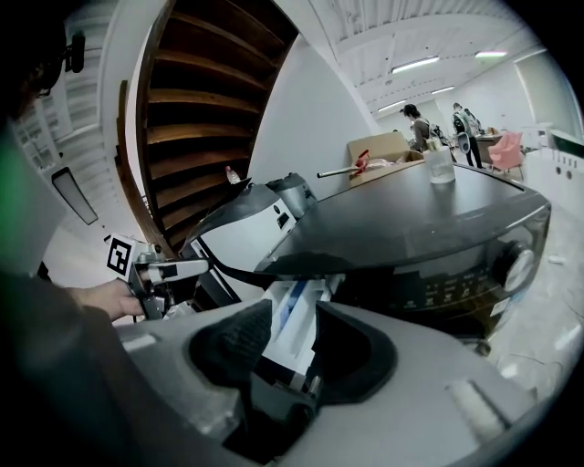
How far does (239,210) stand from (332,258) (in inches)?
18.02

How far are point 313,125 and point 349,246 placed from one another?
1.592 m

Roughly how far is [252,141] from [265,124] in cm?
27.9

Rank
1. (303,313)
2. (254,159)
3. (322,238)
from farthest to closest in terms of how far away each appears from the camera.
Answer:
(254,159) > (322,238) > (303,313)

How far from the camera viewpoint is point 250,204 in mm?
582

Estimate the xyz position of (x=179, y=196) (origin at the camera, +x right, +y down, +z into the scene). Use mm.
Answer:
(-1098, -356, 1094)

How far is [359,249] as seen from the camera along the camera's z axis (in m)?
0.207

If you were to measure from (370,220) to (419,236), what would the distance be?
121 mm

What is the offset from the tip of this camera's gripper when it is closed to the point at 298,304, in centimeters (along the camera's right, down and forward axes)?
(1.9, 8.3, 14.0)

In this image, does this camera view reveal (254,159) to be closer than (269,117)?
No

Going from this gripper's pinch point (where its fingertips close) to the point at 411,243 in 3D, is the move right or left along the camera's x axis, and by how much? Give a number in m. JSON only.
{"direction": "right", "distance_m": 0.169}

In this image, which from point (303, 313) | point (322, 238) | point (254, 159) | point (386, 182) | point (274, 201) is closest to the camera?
point (303, 313)

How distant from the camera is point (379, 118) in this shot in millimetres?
4005

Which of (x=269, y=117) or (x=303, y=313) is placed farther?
(x=269, y=117)

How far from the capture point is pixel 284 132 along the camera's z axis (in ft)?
4.562

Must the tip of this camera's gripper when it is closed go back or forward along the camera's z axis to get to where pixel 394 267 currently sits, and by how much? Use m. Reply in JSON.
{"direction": "forward", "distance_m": 0.036}

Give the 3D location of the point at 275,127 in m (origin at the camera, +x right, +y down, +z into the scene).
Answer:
(-0.203, -1.247, 1.380)

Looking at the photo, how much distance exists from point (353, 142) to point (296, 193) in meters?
0.830

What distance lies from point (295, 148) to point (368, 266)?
5.461ft

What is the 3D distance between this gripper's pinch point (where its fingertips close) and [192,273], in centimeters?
17.0

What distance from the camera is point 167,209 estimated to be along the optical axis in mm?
1106

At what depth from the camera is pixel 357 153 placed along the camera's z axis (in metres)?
1.178

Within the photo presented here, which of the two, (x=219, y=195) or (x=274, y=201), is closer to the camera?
(x=274, y=201)

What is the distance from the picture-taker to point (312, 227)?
0.414 metres

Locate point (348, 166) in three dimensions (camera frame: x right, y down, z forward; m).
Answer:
(0.621, -0.744, 1.385)

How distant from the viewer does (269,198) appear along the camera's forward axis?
0.718m

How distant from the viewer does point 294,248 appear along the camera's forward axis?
1.119ft
